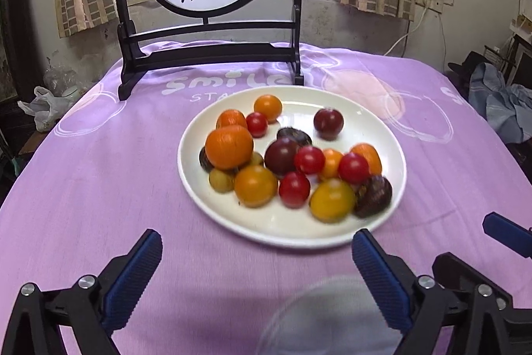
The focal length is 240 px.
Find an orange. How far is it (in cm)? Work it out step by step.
Position in the image: (230, 144)
Opposite edges: (205, 153), (253, 141)
Span in the image = √((253 − 205)² + (153 − 141)²) = 49 px
Real span ≈ 4.6 cm
Depth = focal length × real span / span in the image = 240 × 4.6 / 49 = 22.5 cm
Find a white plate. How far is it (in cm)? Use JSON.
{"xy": [276, 225], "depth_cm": 21.5}
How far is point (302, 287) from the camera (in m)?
0.179
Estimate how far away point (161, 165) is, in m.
0.275
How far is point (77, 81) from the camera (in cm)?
102.8
